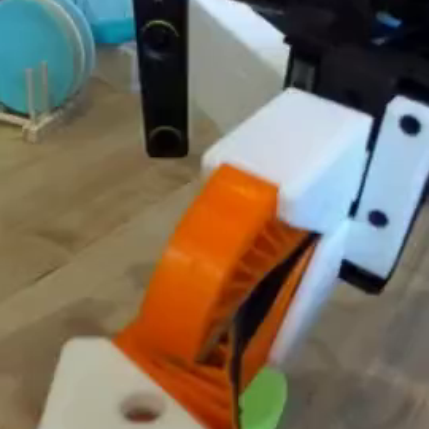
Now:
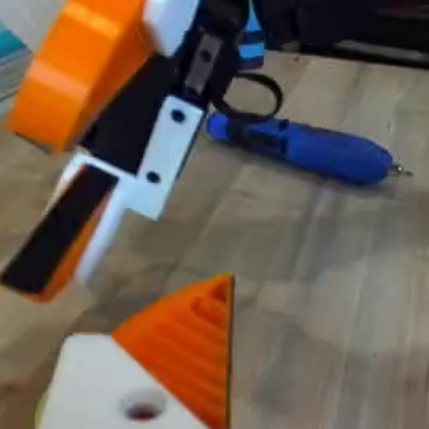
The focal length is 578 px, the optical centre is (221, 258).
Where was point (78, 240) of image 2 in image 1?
hidden
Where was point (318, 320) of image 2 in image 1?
[421, 345]
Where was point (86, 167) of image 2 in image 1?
hidden
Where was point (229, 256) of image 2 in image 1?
hidden
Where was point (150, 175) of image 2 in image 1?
hidden
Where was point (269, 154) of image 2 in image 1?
hidden
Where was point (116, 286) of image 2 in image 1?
hidden
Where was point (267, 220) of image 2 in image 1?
hidden
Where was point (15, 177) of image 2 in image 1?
hidden
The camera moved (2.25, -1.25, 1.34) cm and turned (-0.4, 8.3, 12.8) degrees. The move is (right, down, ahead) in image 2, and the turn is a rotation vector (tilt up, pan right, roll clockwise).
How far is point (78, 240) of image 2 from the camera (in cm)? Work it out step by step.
Same point in image 1: hidden, so can't triangulate
Depth ≈ 26.4 cm
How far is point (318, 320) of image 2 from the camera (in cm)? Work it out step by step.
Same point in image 1: (421, 345)
Lens distortion: small
With the camera's turn undone = (421, 345) rotated by (0.4, -8.3, -12.8) degrees = (345, 302)
Parallax in x = 345 − 318 = 27 px
Pixels from centre = 345 − 221 = 124 px
Depth = (focal length × move right − pixels from centre × move ahead) ÷ parallax = (578 × 2.25 − 124 × 1.34) ÷ 27 = (1300.5 − 166.16) ÷ 27 = 1134.34 ÷ 27 = 42.0 cm
